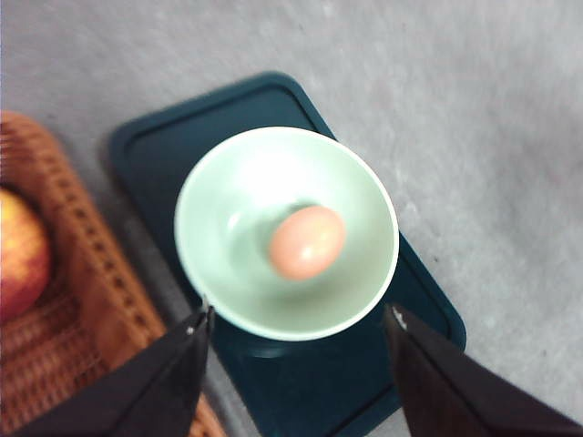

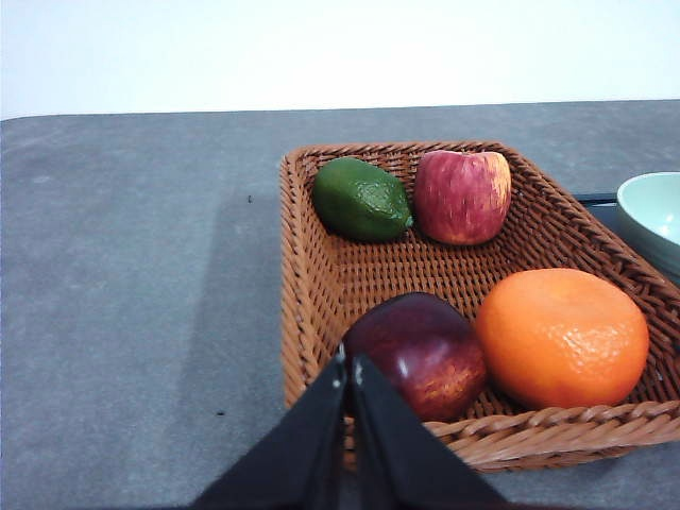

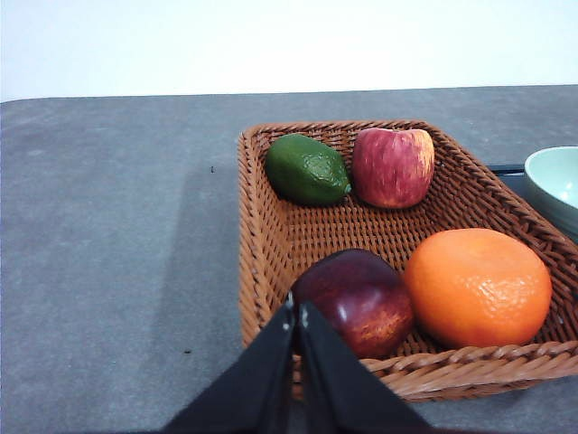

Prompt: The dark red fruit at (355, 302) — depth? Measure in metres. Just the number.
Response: 0.196

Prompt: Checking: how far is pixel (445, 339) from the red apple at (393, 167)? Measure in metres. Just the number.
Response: 0.152

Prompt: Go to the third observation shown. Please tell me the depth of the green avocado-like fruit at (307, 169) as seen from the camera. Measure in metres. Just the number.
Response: 0.344

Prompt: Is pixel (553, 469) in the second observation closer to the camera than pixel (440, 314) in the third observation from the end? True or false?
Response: True

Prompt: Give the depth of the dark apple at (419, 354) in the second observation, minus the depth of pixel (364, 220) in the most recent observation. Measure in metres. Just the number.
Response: -0.162

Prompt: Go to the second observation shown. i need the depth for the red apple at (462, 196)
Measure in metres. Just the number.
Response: 0.330

